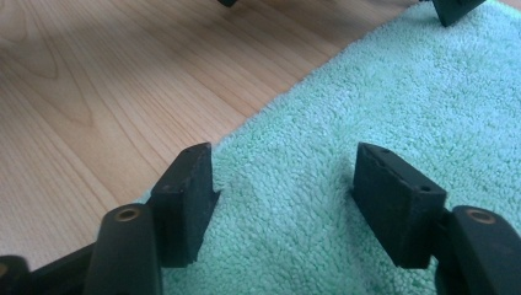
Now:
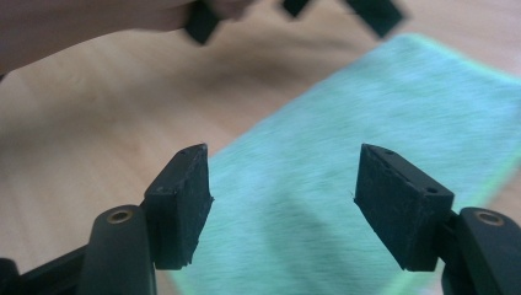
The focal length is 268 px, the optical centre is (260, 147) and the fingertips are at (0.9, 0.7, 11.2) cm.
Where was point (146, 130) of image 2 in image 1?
[108, 97]
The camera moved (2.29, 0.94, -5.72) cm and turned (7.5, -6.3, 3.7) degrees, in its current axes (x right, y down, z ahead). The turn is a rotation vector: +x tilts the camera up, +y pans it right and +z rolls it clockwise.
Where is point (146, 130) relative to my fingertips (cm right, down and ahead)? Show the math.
Same point in image 1: (108, 97)
Lens distortion: small, but the parallax is too slight for a reliable depth
Estimated depth: about 20.5 cm
Right of the camera = (x - centre x) * depth / focal length = (146 - 260) * 20.5 / 268 = -8.7 cm
Down from the camera = (y - centre y) * depth / focal length = (130 - 147) * 20.5 / 268 = -1.3 cm
From the fingertips = (right, down, depth) - fingertips = (-8.7, -1.3, 20.5) - (0.9, 0.7, 11.2) = (-9.6, -2.0, 9.3) cm
Would the fingertips close on that exact spot? no
